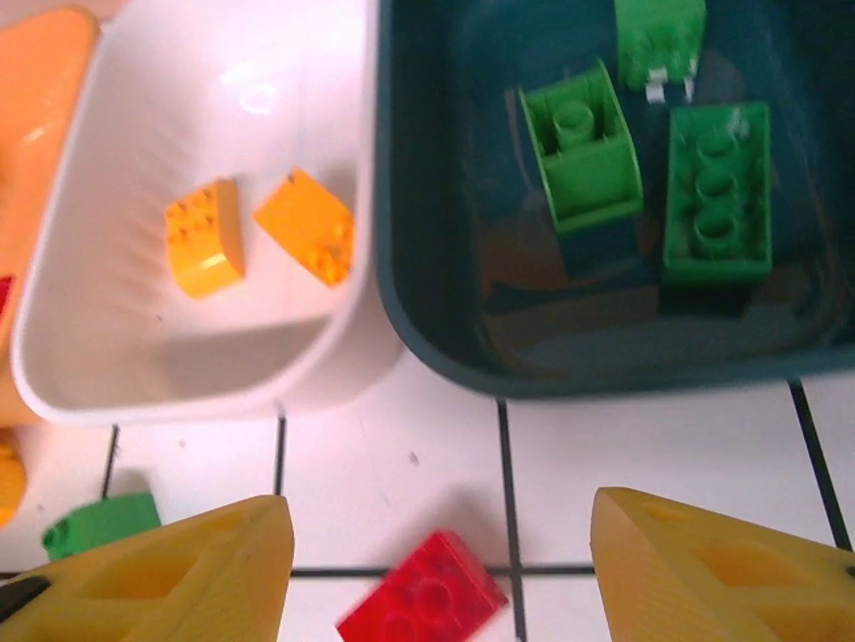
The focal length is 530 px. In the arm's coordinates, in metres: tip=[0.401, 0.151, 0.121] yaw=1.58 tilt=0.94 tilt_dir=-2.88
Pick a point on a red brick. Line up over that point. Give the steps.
Red brick: pixel (425, 591)
Where the gripper would land: (538, 544)
Error right in the picture ≈ -0.034 m
Error up in the picture ≈ -0.014 m
Picture right, in the arm's axes = (cos(yaw), sin(yaw)) = (cos(1.58), sin(1.58)) = (-0.009, 1.000)
Picture up, in the arm's axes = (-sin(yaw), cos(yaw)) = (-1.000, -0.009)
Move = error right * picture right + error up * picture up = -0.034 * (-0.009, 1.000) + (-0.014) * (-1.000, -0.009) = (0.014, -0.034) m
Target = tip + move = (0.401, 0.151) + (0.014, -0.034) = (0.415, 0.117) m
Distance to move = sqrt(0.014^2 + (-0.034)^2) = 0.037 m
Lined up already (within 0.02 m)? 0.037 >= 0.02, so no
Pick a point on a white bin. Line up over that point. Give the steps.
White bin: pixel (202, 379)
Where the gripper would land: (538, 544)
Error right in the picture ≈ -0.153 m
Error up in the picture ≈ 0.078 m
Picture right, in the arm's axes = (cos(yaw), sin(yaw)) = (cos(1.58), sin(1.58)) = (-0.009, 1.000)
Picture up, in the arm's axes = (-sin(yaw), cos(yaw)) = (-1.000, -0.009)
Move = error right * picture right + error up * picture up = -0.153 * (-0.009, 1.000) + 0.078 * (-1.000, -0.009) = (-0.077, -0.154) m
Target = tip + move = (0.401, 0.151) + (-0.077, -0.154) = (0.324, -0.003) m
Distance to move = sqrt((-0.077)^2 + (-0.154)^2) = 0.172 m
Lined up already (within 0.02 m)? 0.172 >= 0.02, so no
